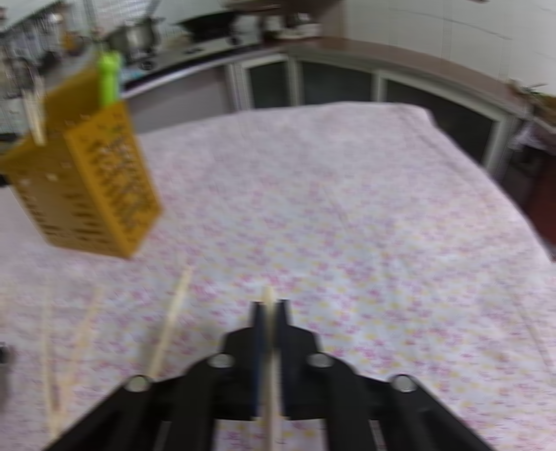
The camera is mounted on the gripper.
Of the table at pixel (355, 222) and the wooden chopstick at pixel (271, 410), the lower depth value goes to the wooden chopstick.
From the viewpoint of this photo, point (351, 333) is 16 cm away.
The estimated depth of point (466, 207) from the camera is 23 cm.
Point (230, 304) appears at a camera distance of 18 cm.
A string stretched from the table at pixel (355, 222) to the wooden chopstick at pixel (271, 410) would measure 17 cm.
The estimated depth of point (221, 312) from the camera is 18 cm.
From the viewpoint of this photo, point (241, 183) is 29 cm away.
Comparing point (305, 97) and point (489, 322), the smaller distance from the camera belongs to point (489, 322).
